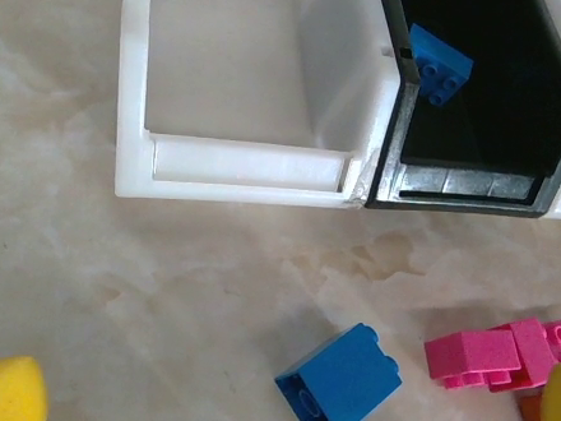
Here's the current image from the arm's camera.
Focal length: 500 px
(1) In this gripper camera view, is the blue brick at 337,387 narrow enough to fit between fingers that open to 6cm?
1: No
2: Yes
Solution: 2
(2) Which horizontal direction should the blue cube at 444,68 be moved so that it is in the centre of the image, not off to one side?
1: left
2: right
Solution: 1
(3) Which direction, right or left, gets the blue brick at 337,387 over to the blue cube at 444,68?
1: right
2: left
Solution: 1
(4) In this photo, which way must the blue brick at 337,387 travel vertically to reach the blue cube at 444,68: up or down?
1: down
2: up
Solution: 2
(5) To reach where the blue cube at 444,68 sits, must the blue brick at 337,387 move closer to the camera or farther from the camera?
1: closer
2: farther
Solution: 2
